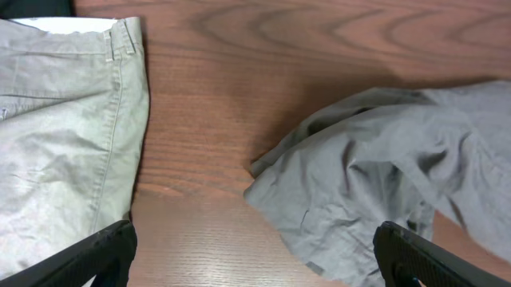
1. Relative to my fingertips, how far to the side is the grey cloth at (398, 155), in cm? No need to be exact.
Roughly 14 centimeters to the right.
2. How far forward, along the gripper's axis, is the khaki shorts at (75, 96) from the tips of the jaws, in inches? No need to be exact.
Looks like 10 inches.
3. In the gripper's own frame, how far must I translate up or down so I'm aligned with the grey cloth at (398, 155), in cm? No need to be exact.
The gripper should go 5 centimeters down.
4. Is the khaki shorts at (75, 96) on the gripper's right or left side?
Left for the khaki shorts at (75, 96).
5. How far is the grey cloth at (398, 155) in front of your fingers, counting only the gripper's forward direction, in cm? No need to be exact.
Looks like 15 centimeters.
